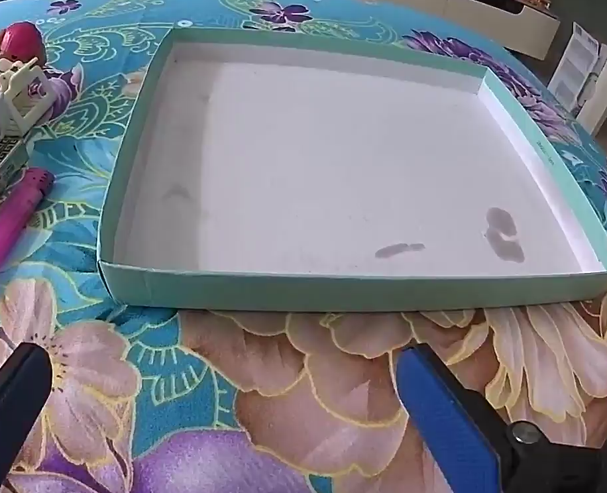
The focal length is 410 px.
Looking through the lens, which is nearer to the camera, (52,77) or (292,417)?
(292,417)

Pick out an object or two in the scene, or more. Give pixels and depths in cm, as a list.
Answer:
- pink lighter (6, 228): 16.4 cm
- empty teal tray (152, 285): 15.0 cm

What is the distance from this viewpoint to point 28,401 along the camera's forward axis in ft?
0.26

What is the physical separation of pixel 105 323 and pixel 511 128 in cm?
33.2

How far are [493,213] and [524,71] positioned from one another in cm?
33.0

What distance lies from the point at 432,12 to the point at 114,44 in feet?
4.66

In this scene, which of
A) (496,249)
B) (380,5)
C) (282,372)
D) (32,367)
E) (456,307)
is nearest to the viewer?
(32,367)

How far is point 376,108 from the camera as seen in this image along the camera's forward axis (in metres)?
0.29

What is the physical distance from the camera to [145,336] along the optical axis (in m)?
0.16

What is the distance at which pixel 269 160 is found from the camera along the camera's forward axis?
0.776ft

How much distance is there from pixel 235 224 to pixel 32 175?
0.388ft

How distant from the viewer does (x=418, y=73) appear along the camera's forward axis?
0.33m

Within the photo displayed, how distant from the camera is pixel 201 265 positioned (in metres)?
0.18

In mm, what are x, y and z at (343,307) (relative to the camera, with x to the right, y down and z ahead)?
(18, 27, 177)

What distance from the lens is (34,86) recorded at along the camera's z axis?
0.22 m

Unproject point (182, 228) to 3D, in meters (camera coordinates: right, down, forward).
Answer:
(-0.060, -0.009, 0.195)

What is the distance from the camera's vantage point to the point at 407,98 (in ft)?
1.03

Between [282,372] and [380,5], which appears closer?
[282,372]
